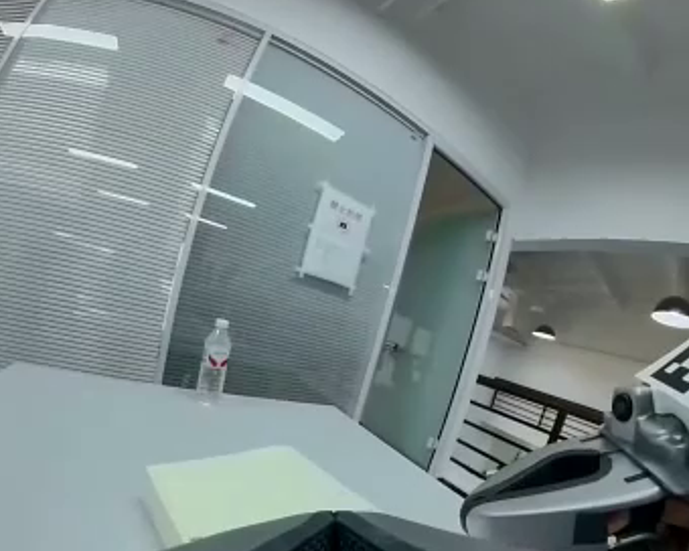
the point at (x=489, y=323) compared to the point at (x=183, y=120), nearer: The point at (x=183, y=120)
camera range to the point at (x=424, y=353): 2.10 m
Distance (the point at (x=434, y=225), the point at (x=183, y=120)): 1.57 m
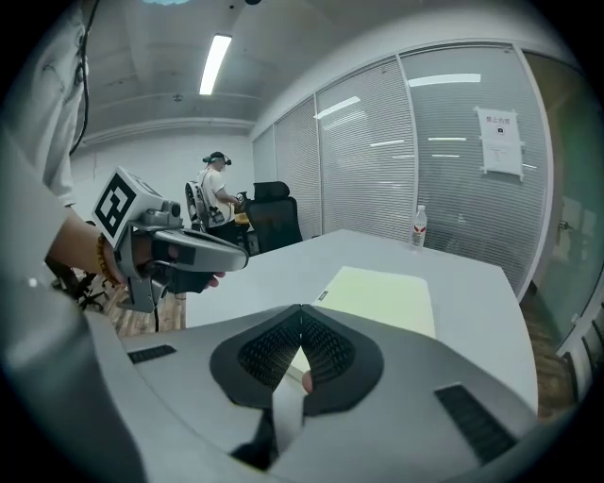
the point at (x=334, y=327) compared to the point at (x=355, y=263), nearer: The point at (x=334, y=327)
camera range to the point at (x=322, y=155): 1.58 m
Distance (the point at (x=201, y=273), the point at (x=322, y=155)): 1.82 m
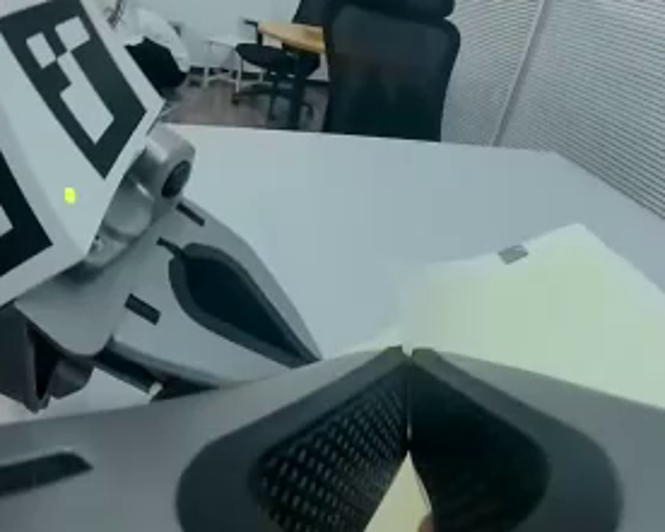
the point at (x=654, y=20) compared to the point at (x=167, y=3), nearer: The point at (x=654, y=20)
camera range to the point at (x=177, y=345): 0.13 m
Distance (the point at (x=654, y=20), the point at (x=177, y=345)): 1.54 m
